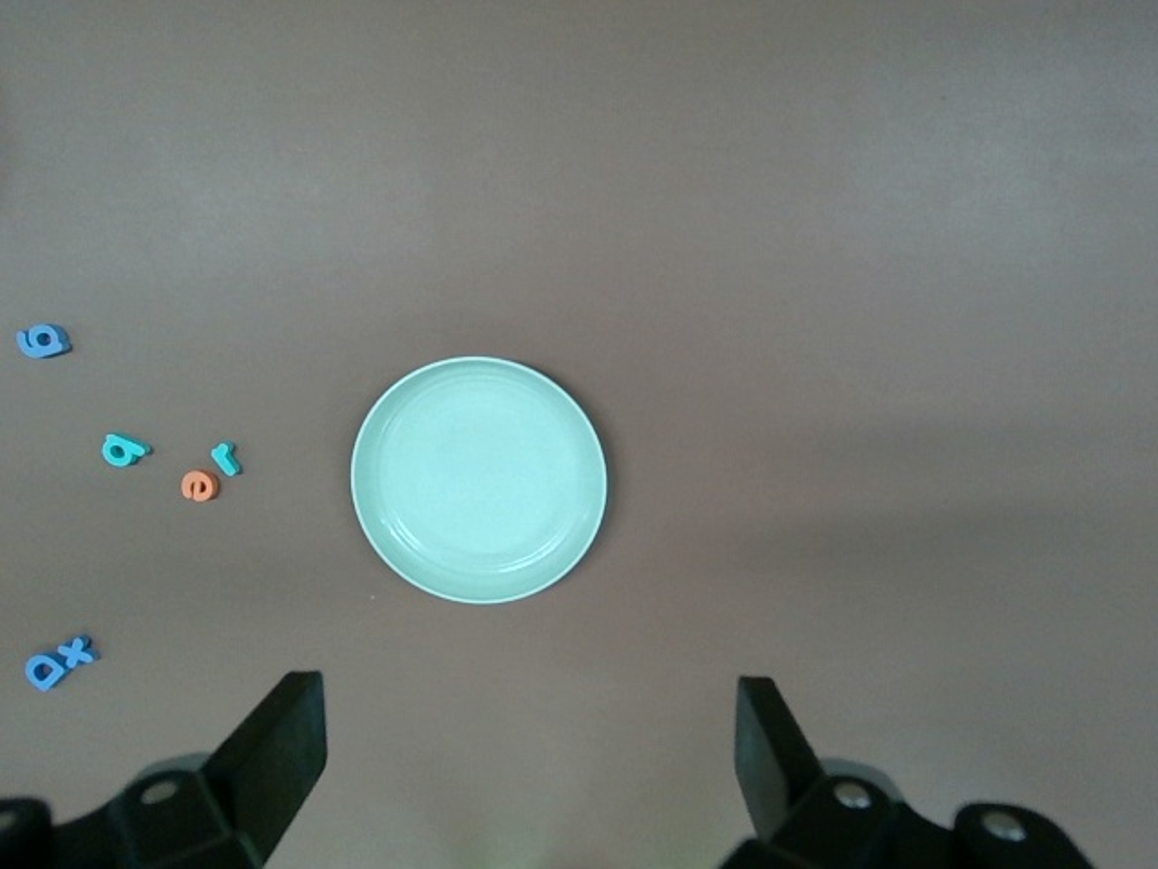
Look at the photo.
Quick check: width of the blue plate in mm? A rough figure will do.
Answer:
About 199 millimetres.
